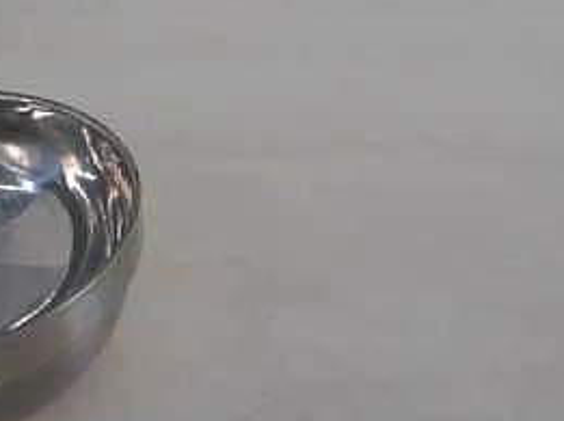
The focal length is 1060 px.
* **pixel (27,257) range from camera (centimeters):** 39.1
* **Distance (pixel (197,98), pixel (465,236)) (centimeters):** 15.1
* **camera distance pixel (197,98) minus pixel (361,359) (centimeters):** 13.6
* **pixel (27,365) z distance from camera (centimeters):** 29.6
* **front-most of pixel (424,413), pixel (465,236):** pixel (424,413)
* **pixel (314,309) depth value (centimeters):** 38.4
